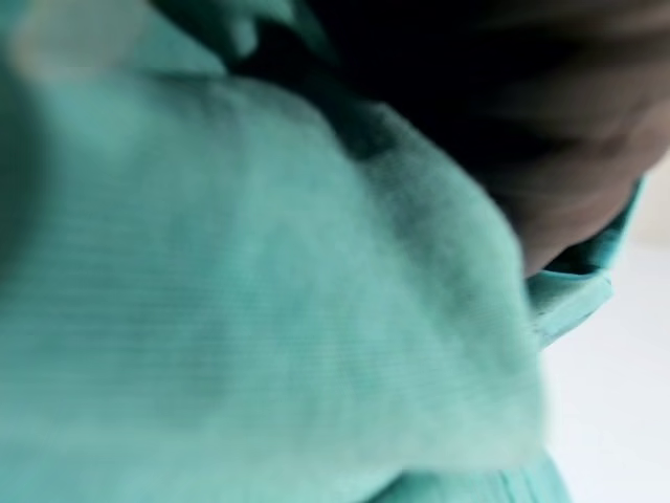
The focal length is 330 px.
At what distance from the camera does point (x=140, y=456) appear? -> 41 millimeters
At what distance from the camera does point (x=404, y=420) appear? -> 52 millimeters
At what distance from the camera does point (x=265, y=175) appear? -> 50 millimeters
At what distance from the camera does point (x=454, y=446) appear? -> 60 millimeters
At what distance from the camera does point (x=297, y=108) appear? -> 60 millimeters
